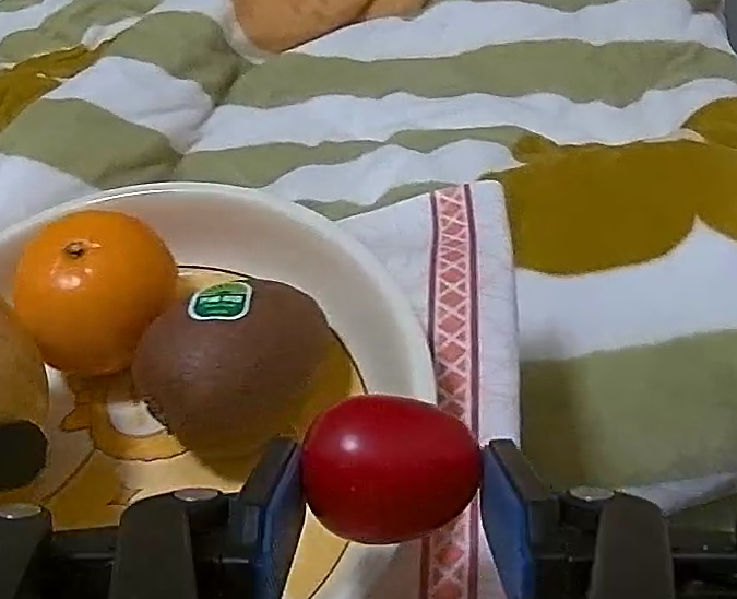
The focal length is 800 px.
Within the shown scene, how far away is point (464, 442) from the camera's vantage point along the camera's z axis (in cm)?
13.8

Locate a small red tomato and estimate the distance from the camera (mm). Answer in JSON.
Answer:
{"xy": [393, 468], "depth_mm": 132}

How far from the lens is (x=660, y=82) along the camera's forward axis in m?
0.648

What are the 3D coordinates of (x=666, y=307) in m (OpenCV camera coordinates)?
(0.153, 0.005, 0.401)

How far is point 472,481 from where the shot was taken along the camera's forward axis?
0.448 ft

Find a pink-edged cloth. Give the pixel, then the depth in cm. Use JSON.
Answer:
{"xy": [464, 293], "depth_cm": 29.5}

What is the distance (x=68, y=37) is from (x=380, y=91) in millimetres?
359

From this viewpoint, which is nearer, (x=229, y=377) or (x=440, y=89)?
(x=229, y=377)

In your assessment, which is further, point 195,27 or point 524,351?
point 195,27

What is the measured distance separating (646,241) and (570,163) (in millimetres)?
89

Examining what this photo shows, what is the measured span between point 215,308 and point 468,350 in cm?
8.8

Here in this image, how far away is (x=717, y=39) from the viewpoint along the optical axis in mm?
685

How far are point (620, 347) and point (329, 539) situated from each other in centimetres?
22.8

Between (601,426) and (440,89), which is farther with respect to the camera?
(440,89)

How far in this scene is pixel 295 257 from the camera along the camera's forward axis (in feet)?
0.932

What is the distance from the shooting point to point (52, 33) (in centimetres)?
81.0

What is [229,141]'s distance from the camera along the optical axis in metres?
0.689

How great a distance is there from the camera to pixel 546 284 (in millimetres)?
433

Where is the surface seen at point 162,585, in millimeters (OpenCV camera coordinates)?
(-21, 30, 79)
